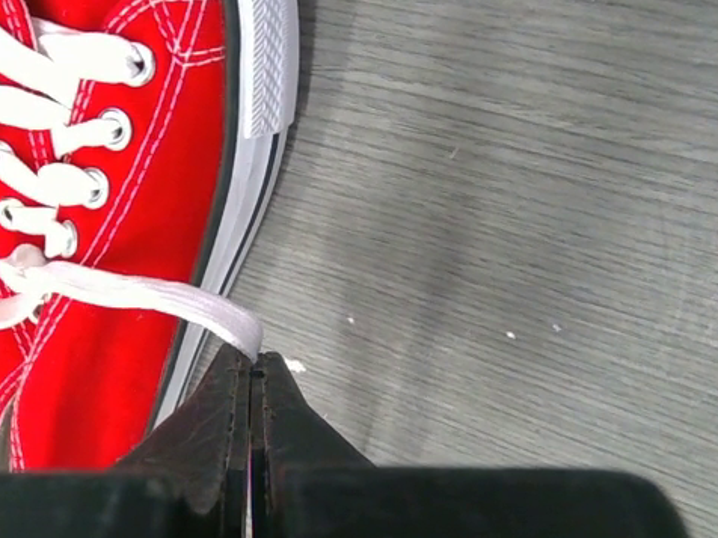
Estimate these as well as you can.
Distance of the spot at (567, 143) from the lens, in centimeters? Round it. 17 centimeters
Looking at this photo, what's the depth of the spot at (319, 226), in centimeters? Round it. 19 centimeters
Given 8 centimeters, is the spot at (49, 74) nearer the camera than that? no
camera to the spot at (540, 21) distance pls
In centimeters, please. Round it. 16 centimeters
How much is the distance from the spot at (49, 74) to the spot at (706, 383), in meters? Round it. 0.18 meters
